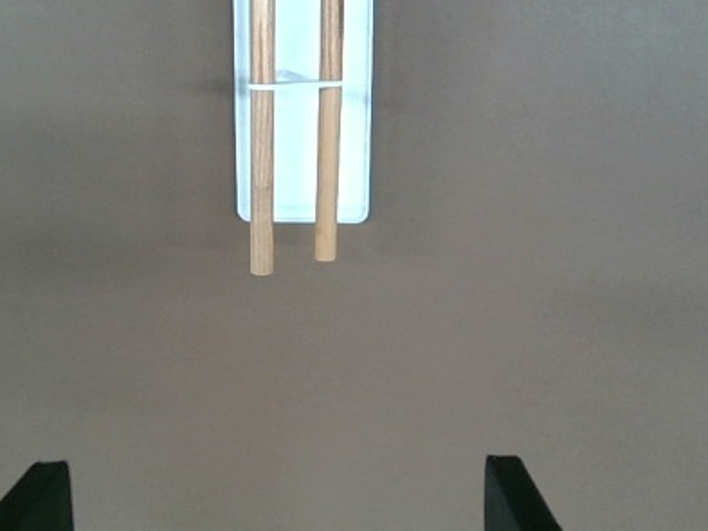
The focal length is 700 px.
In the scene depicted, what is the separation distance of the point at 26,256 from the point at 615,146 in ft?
1.601

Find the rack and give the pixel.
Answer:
(301, 72)

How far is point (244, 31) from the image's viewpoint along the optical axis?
0.515 m

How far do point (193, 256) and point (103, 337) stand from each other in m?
0.109

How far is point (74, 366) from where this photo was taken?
23.70 inches

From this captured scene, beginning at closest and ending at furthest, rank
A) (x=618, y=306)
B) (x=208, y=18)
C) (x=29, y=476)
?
1. (x=29, y=476)
2. (x=208, y=18)
3. (x=618, y=306)

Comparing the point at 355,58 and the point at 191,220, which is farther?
the point at 191,220

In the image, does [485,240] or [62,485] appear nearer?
[62,485]

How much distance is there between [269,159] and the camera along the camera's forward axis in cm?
42.6

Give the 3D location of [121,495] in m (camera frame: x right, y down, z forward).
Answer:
(-0.211, 0.208, 0.642)

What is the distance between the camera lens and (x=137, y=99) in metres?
0.533

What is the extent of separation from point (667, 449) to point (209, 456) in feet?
1.331

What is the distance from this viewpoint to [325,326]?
59.6 centimetres

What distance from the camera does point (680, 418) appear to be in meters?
0.632

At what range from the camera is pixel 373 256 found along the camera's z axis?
578 mm

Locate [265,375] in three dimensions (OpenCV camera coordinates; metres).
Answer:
(-0.077, 0.094, 0.609)

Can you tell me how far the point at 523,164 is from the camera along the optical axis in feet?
1.829

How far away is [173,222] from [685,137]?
41.5 cm
